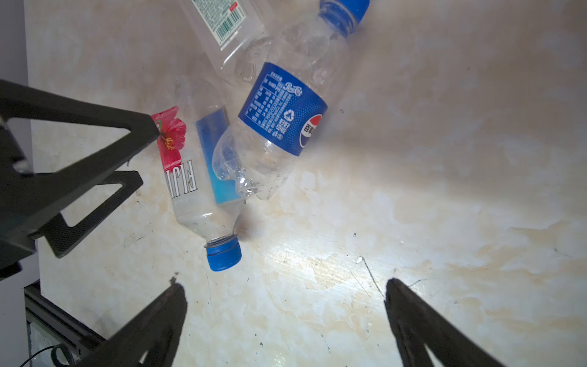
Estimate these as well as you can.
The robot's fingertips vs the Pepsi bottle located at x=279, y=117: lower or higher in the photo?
lower
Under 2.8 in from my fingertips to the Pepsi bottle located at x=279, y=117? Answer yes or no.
no
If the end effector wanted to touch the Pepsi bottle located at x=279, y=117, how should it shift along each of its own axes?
left: 0.1 in; up: 2.3 in; forward: 3.0 in
